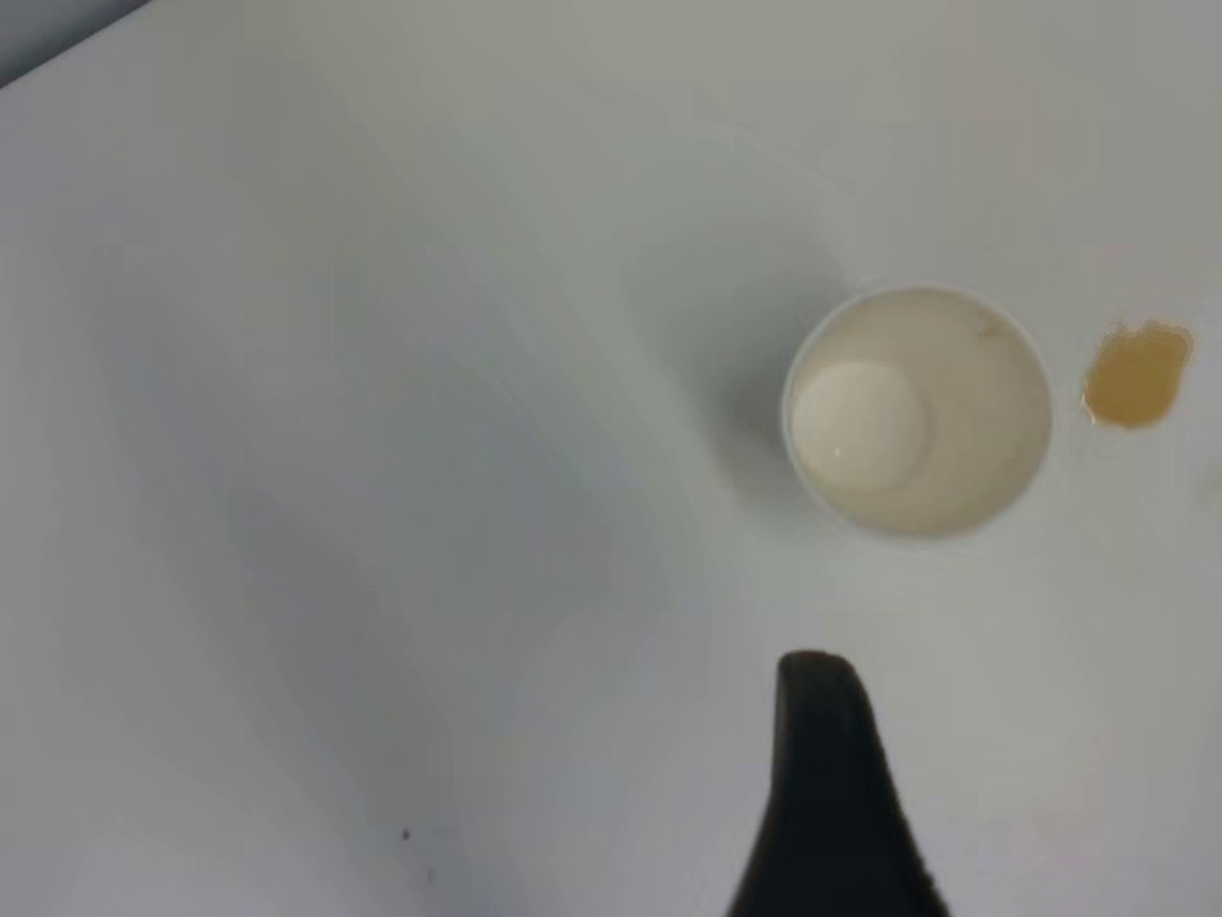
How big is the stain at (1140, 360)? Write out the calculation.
Actual size: about 4.8 cm
Edges: (1118, 425), (1154, 321)
Apparent size = sqrt((1154 - 1118)^2 + (425 - 321)^2) = 110 px
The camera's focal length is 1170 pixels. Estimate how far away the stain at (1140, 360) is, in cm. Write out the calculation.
Depth = focal length * actual size / apparent size = 1170 * 4.8 / 110 = 51.1 cm
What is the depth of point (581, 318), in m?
0.52
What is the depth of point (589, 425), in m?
0.52
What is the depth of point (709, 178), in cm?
51.6
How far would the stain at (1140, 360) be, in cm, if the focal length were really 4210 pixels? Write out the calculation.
Depth = focal length * actual size / apparent size = 4210 * 4.8 / 110 = 183.7 cm
